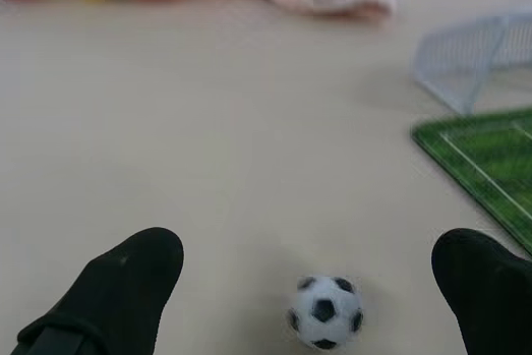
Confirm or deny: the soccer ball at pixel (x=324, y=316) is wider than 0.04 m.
nope
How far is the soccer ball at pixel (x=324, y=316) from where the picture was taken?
0.106 m
